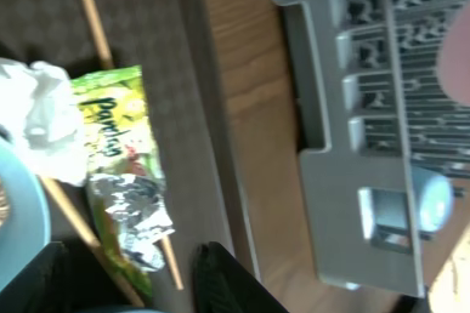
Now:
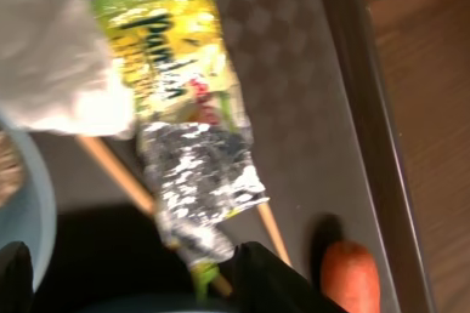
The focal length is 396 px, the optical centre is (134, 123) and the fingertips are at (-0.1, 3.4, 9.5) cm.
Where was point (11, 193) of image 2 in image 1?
out of view
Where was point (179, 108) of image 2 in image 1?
[117, 164]
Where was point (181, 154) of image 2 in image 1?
[116, 198]
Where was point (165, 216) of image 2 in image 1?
[118, 238]
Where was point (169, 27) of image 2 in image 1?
[114, 106]
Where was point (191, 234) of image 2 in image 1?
[137, 251]
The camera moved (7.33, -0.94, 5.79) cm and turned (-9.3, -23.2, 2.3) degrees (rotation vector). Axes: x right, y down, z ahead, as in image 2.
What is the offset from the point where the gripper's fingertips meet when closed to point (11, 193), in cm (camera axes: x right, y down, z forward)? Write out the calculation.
In image 1: out of view, so can't triangulate
Depth ≈ 17.4 cm
Right of the camera = (x - centre x) · depth / focal length = (11 - 134) · 17.4 / 396 = -5.4 cm
Down from the camera = (y - centre y) · depth / focal length = (193 - 123) · 17.4 / 396 = 3.1 cm
From the fingertips = (right, down, depth) - fingertips = (-5.4, 3.1, 17.4) - (-0.1, 3.4, 9.5) = (-5.3, -0.3, 7.9) cm
Between the fingers? no
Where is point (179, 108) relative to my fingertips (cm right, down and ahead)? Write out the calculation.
In image 1: (117, 164)
Lens distortion: small
Without the rotation = (117, 164) rotated by (9.3, 23.2, -2.3) degrees = (285, 97)
Disparity in x = 285 - 179 = 106 px
Pixels from centre = 285 - 134 = 151 px
Depth = (focal length · move right - pixels from centre · move ahead) / disparity = (396 · 7.33 - 151 · 5.79) / 106 = (2902.68 - 874.29) / 106 = 2028.39 / 106 = 19.1 cm
Right of the camera = (x - centre x) · depth / focal length = (179 - 134) · 19.1 / 396 = 2.2 cm
Down from the camera = (y - centre y) · depth / focal length = (108 - 123) · 19.1 / 396 = -0.7 cm
From the fingertips = (right, down, depth) - fingertips = (2.2, -0.7, 19.1) - (-0.1, 3.4, 9.5) = (2.3, -4.1, 9.6) cm
Between the fingers? no
